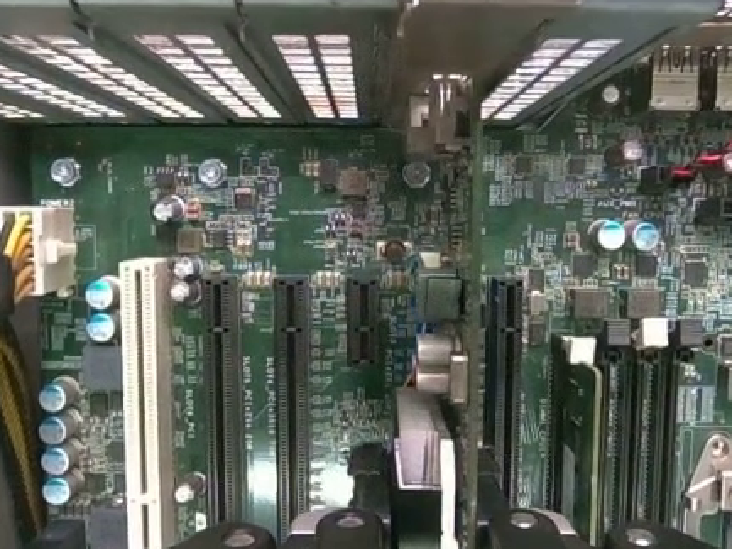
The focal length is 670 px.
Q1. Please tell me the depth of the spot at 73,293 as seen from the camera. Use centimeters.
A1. 19.5 cm.

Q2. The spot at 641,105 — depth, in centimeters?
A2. 17.9 cm.

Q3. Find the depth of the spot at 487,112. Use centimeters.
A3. 16.7 cm.

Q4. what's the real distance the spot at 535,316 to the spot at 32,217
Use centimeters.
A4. 13.9 cm.

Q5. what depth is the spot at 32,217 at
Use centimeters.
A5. 17.2 cm.

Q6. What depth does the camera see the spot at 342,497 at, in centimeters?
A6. 19.9 cm.

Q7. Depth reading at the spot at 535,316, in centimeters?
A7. 19.5 cm.

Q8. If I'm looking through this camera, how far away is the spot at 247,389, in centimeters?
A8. 19.7 cm.

